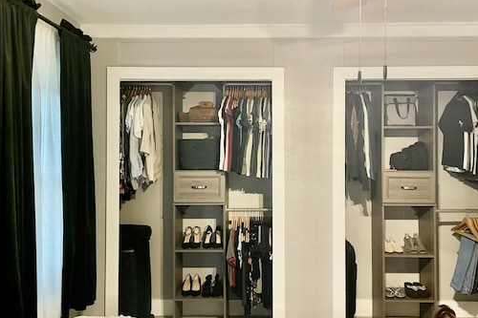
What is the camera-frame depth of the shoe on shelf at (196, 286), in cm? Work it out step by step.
Edges: (196, 273), (195, 296)
Actual span across the view ≈ 19.8 cm
Span in the image = √((196 - 195)² + (296 - 273)²) = 23 px
Focal length ≈ 390 px
Depth = focal length · actual span / span in the image = 390 · 19.8 / 23 = 335.7 cm
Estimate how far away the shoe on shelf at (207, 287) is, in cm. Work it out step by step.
Edges: (207, 275), (206, 297)
Actual span across the view ≈ 19.4 cm
Span in the image = √((207 - 206)² + (297 - 275)²) = 22 px
Depth = focal length · actual span / span in the image = 390 · 19.4 / 22 = 343.9 cm
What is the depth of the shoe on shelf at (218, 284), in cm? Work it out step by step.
Edges: (218, 273), (217, 297)
Actual span across the view ≈ 21.0 cm
Span in the image = √((218 - 217)² + (297 - 273)²) = 24 px
Depth = focal length · actual span / span in the image = 390 · 21.0 / 24 = 341.2 cm
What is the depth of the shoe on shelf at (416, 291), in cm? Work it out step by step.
Edges: (404, 292), (429, 292)
Actual span across the view ≈ 21.4 cm
Span in the image = 429 - 404 = 25 px
Depth = focal length · actual span / span in the image = 390 · 21.4 / 25 = 333.8 cm
